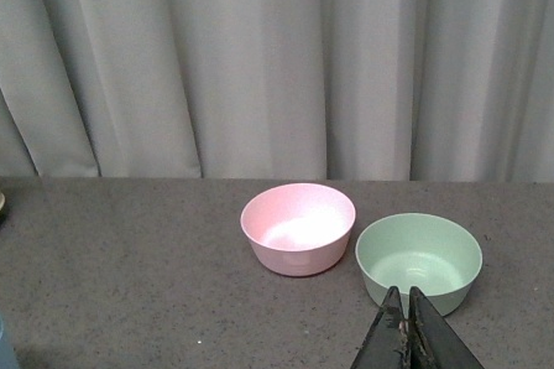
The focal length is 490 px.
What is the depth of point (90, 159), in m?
0.68
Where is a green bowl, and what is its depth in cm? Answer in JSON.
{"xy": [408, 250], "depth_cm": 52.8}
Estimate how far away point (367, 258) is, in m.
0.50
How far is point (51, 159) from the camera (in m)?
0.67
